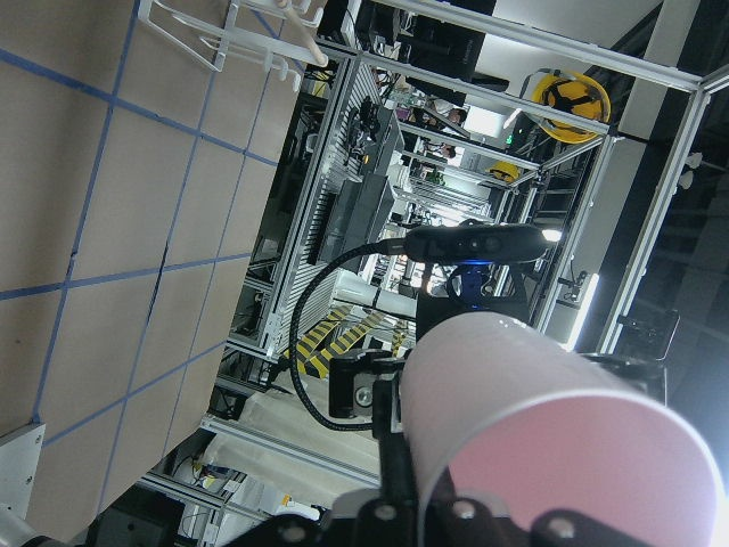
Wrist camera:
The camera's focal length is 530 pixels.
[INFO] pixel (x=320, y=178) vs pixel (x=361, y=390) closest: Pixel (x=361, y=390)
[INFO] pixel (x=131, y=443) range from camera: 40.4 in
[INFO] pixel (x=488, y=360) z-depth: 5.8 in
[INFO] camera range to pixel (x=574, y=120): 64.7 in
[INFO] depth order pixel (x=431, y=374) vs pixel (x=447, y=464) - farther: Pixel (x=431, y=374)
